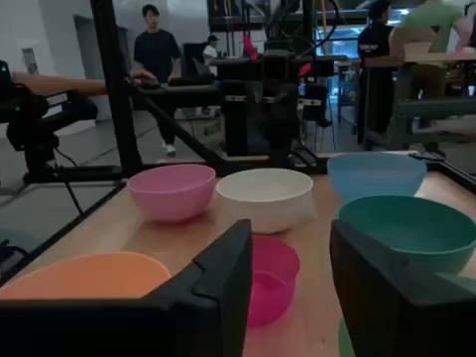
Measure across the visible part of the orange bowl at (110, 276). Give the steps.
True span ≈ 15.0 cm
Edges: (20, 278), (169, 273)
Span in the image = √((169 − 20)² + (278 − 273)²) = 149 px
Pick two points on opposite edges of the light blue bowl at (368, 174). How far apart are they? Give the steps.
True span ≈ 16.5 cm
Edges: (330, 180), (425, 170)
Span in the image = √((425 − 330)² + (180 − 170)²) = 96 px
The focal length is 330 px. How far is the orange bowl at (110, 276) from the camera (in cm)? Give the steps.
Distance from the camera = focal length × true span / span in the image = 330 × 15.0 / 149 = 33.2 cm
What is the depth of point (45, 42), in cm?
404.5
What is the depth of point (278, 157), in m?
0.766
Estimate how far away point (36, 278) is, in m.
0.321
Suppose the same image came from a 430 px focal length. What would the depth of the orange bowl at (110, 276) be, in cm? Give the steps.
Distance from the camera = focal length × true span / span in the image = 430 × 15.0 / 149 = 43.3 cm
